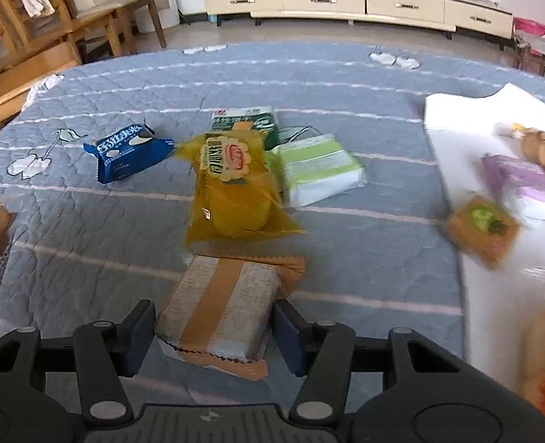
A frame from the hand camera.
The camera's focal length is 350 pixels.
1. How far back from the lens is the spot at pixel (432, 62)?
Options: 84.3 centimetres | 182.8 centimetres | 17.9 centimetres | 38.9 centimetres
38.9 centimetres
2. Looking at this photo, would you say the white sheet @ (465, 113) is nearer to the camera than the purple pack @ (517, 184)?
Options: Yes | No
No
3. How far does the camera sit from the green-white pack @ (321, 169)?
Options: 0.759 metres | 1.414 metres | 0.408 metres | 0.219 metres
0.219 metres
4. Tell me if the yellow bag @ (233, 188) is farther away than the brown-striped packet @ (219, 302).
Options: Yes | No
Yes
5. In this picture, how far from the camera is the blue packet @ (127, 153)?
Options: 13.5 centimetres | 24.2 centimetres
24.2 centimetres
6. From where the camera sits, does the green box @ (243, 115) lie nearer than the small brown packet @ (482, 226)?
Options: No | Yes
No
